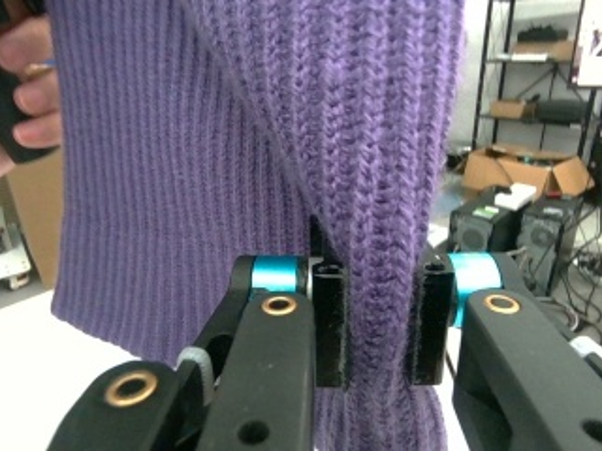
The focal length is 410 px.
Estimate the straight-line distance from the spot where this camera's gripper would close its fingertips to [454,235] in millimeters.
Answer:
1508

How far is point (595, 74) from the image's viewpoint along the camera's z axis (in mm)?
1267

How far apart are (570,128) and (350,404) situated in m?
2.985

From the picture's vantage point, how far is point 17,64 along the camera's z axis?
0.190 m

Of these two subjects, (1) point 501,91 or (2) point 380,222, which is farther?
(1) point 501,91

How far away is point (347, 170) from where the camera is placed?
8.1 centimetres

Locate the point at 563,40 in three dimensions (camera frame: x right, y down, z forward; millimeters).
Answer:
(1648, -1164, 2462)

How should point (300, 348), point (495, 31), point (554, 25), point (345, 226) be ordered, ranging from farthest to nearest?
point (495, 31), point (554, 25), point (345, 226), point (300, 348)

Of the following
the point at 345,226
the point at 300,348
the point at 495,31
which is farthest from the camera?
the point at 495,31

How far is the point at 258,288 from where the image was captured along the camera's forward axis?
87 millimetres

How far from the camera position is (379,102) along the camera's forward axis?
7.6 centimetres

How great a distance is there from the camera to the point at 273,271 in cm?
9.1

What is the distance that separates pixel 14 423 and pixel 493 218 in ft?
4.629

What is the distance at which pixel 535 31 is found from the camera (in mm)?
2593

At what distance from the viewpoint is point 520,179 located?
7.201ft

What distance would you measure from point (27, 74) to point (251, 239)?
5.80 inches

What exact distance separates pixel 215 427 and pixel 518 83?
3344 mm

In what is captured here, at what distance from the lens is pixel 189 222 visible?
16.4cm

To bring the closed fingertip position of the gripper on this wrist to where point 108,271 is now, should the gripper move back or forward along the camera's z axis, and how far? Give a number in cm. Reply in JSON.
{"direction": "forward", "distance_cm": 7.2}

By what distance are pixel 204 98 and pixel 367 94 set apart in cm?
7.4

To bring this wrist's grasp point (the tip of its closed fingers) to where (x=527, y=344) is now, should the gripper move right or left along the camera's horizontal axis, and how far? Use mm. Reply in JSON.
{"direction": "right", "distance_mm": 20}

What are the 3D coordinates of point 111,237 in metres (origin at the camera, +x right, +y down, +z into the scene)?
(-0.081, 0.005, 0.178)

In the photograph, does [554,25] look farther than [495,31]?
No

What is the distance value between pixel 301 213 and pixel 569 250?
1774mm

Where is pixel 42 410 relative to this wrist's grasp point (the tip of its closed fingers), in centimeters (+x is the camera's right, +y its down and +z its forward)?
(-24.1, 15.5, 25.6)

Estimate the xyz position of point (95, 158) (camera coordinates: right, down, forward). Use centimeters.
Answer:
(-8.3, -2.7, 17.0)
